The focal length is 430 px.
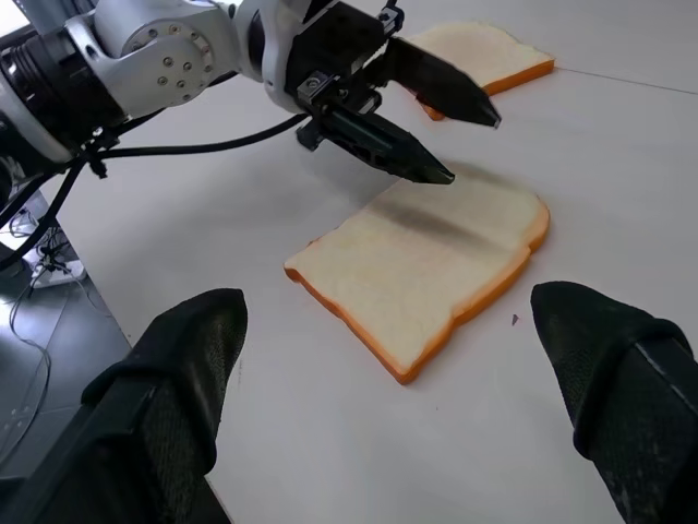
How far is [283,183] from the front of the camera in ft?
1.110

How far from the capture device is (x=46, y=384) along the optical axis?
1.126 m

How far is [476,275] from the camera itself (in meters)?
0.235

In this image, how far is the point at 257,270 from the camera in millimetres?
290

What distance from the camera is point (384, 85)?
252 millimetres

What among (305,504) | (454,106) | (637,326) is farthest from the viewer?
(454,106)

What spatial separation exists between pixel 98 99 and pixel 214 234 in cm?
11.8

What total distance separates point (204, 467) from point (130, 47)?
22.1cm

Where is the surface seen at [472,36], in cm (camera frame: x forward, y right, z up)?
(38.8, 11.7, 20.5)

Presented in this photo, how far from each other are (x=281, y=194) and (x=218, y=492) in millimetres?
206

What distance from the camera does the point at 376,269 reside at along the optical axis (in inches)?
10.14

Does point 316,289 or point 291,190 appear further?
point 291,190

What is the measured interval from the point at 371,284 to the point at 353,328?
28 millimetres

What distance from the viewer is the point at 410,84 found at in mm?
248

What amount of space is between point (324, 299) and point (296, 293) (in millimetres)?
26

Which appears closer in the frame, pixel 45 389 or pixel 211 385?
pixel 211 385

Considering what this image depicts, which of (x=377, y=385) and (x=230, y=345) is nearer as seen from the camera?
(x=230, y=345)

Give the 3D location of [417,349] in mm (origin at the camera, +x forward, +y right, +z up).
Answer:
(214, 36, -43)

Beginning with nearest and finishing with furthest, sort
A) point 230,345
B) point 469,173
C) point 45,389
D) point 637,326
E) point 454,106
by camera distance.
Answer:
point 637,326, point 230,345, point 454,106, point 469,173, point 45,389

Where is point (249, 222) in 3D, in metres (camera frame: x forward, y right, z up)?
(0.321, -0.070, 0.030)

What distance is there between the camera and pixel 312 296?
0.267 meters

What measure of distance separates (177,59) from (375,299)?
0.170 metres

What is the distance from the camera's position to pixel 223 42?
237 millimetres
